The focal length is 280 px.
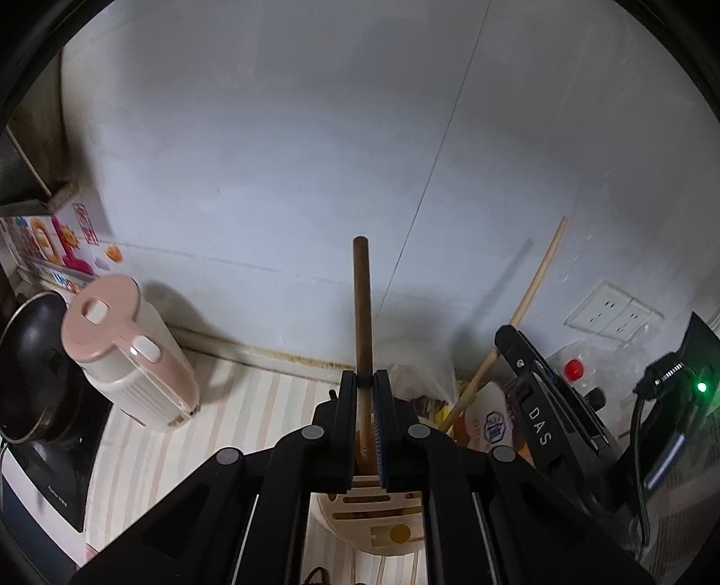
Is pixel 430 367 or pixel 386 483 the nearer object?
pixel 386 483

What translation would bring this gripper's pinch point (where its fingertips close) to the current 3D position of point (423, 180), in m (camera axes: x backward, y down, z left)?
(-0.073, -0.136, -0.048)

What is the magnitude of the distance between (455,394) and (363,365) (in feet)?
0.80

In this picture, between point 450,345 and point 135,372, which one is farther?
point 450,345

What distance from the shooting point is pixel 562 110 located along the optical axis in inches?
5.11

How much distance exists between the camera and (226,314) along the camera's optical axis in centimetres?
36.9

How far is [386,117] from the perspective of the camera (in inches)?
6.54

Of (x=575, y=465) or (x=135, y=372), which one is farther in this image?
(x=135, y=372)

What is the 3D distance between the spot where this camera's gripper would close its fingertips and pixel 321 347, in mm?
287

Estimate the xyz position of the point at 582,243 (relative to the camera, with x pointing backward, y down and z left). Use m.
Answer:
(-0.220, -0.067, -0.232)

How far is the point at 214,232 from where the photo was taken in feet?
0.84

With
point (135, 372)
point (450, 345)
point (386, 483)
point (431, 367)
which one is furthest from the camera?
point (450, 345)

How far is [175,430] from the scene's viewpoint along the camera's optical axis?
0.34m

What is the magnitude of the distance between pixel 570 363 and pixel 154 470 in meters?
0.67

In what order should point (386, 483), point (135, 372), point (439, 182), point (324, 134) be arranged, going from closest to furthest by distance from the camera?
point (386, 483) < point (324, 134) < point (439, 182) < point (135, 372)

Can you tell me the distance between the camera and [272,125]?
173 millimetres

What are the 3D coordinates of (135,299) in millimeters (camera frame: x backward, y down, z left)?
(-230, -8, 254)

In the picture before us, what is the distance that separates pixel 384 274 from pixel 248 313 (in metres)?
0.20

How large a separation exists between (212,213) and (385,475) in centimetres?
27.5

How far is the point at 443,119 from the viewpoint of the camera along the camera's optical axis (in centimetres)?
16.2

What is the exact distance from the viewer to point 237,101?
15.4 centimetres

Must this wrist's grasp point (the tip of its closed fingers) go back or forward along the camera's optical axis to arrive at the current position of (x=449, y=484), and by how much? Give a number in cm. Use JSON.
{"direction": "back", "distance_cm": 7.8}

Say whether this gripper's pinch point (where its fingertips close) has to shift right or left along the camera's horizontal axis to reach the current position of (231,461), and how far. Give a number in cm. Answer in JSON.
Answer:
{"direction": "left", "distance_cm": 3.5}

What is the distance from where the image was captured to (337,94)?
0.15 m

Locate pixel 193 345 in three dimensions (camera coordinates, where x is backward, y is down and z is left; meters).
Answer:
(-0.431, 0.072, 0.312)

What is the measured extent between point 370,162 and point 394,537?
31.1 centimetres

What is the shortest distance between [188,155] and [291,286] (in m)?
0.19
